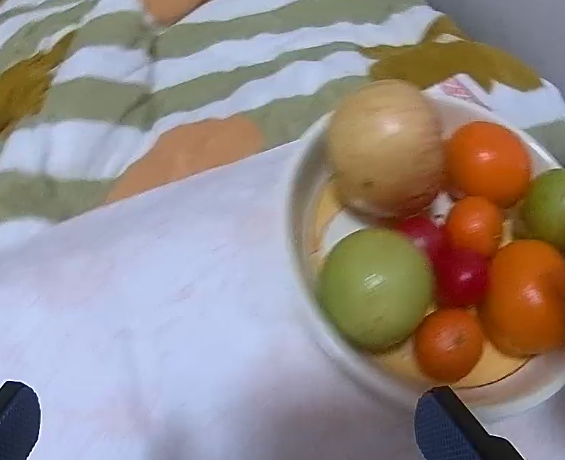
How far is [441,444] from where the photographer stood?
95mm

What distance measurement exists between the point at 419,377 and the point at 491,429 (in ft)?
0.186

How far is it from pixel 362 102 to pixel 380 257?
3.08 inches

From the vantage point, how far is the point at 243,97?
526 mm

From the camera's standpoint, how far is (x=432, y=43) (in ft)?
1.695

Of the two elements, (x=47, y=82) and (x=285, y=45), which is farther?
(x=285, y=45)

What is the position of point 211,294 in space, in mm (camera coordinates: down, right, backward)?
(34, -38, -236)

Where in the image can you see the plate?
(306, 252)

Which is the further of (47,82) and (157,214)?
(47,82)

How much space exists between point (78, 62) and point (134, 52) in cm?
8.4

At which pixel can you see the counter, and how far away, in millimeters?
(124,339), 220 millimeters

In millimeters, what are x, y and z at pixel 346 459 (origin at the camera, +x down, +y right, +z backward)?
(111, 34, -197)

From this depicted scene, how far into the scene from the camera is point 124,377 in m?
0.210

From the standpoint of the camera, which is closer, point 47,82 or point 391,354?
point 391,354

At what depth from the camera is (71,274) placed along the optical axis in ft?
0.775

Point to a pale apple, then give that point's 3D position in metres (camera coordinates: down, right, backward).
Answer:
(385, 146), at (-0.039, 0.049, -0.206)

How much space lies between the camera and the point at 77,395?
0.203 metres

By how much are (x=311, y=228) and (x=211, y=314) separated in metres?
0.072

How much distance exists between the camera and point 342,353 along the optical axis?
18.9 cm

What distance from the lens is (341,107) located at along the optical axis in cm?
22.3
